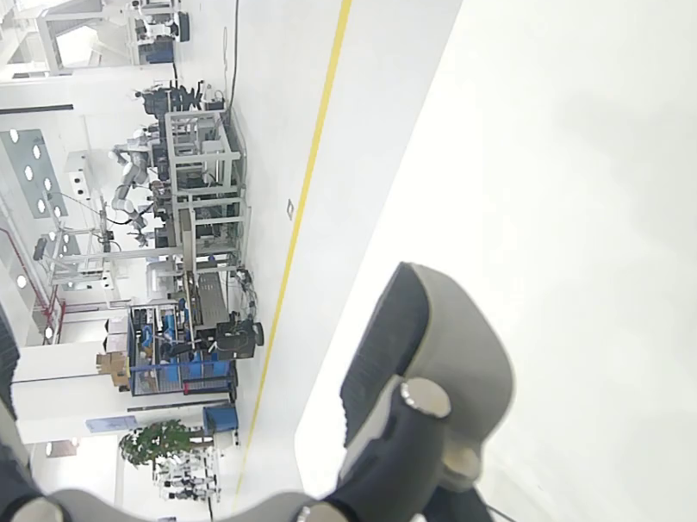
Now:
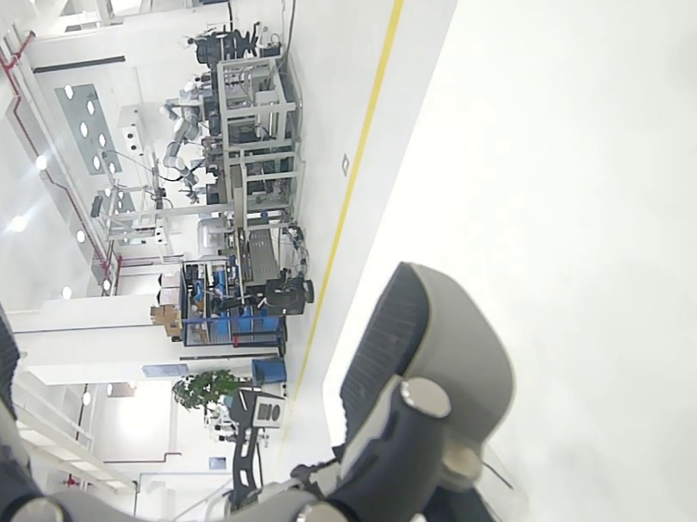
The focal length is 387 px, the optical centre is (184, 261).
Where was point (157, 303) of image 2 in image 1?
[103, 351]
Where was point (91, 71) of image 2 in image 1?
[38, 117]
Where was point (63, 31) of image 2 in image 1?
[10, 78]
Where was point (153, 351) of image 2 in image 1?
[99, 403]
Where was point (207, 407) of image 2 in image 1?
[156, 461]
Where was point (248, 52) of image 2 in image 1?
[193, 105]
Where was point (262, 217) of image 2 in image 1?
[210, 260]
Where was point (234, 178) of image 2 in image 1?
[183, 222]
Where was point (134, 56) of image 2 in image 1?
[83, 105]
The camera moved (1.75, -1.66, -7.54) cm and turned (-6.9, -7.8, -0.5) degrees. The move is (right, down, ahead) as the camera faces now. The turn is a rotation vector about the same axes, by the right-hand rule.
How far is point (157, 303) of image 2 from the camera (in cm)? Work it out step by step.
Match in image 1: (103, 351)
Lens distortion: small
With the camera's turn undone = (103, 351) rotated by (6.9, 7.8, 0.5) degrees = (157, 301)
Shift in y = 301 - 303 = -2 px, too small to triangulate
Depth ≈ 590.3 cm
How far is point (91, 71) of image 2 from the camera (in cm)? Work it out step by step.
Match in image 1: (38, 117)
Lens distortion: small
With the camera's turn undone = (38, 117) rotated by (6.9, 7.8, 0.5) degrees = (91, 67)
Shift in y = 67 - 71 = -4 px, too small to triangulate
Depth ≈ 626.6 cm
